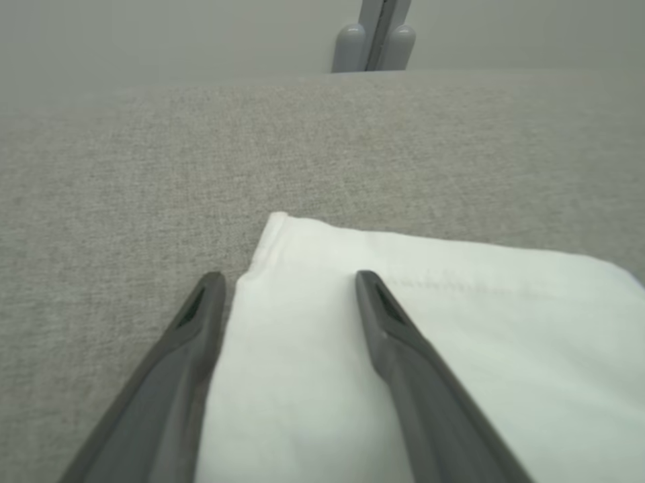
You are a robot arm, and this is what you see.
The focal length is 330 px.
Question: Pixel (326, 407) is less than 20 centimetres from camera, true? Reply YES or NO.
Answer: YES

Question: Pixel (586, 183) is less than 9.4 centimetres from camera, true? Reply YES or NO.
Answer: NO

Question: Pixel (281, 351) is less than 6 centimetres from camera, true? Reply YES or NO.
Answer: NO

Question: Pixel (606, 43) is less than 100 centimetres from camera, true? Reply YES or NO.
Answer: YES

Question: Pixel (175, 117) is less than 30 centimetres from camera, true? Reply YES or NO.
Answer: YES

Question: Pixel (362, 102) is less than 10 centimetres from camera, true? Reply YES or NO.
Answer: NO

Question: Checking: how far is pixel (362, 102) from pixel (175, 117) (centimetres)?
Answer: 8.7 centimetres

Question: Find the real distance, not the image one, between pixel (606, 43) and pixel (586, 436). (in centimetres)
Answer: 73.3 centimetres

